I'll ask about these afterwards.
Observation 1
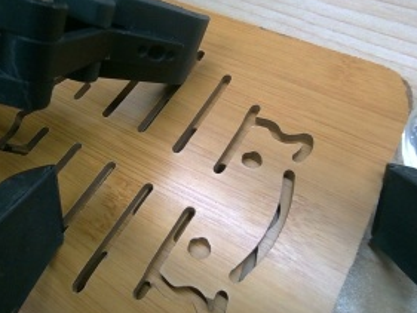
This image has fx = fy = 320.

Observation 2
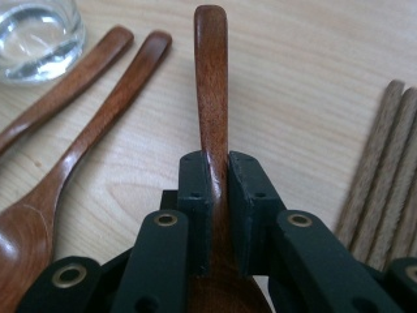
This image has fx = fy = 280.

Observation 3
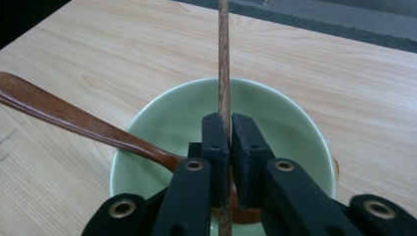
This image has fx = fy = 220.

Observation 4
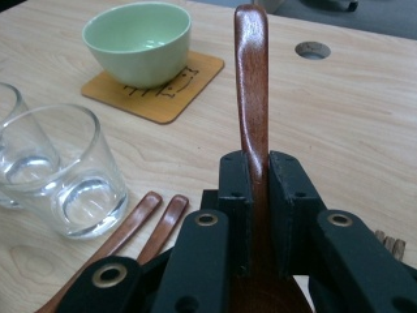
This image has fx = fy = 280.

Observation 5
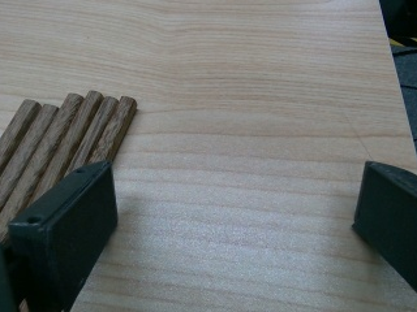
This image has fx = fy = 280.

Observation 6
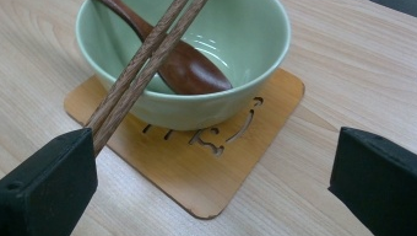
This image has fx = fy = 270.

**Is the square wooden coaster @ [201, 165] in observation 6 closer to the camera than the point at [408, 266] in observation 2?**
No.

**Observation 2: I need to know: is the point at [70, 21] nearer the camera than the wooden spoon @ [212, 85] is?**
No.

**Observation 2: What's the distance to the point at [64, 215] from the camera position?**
Roughly 5.0 inches.

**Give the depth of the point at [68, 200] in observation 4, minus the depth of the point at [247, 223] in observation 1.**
3.8 inches.

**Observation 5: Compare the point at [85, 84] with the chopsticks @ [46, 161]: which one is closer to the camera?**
The chopsticks @ [46, 161].

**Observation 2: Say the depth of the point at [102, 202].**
Roughly 5.2 inches.

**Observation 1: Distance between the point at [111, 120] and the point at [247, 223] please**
Roughly 2.3 inches.

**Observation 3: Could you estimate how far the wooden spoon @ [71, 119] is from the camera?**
Roughly 4.7 inches.

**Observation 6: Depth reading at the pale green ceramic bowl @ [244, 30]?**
Roughly 7.5 inches.

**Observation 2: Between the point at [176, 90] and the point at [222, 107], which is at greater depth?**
The point at [176, 90].

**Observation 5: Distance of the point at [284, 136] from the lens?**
Roughly 4.6 inches.

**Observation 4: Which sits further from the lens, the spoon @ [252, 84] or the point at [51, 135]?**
The point at [51, 135].

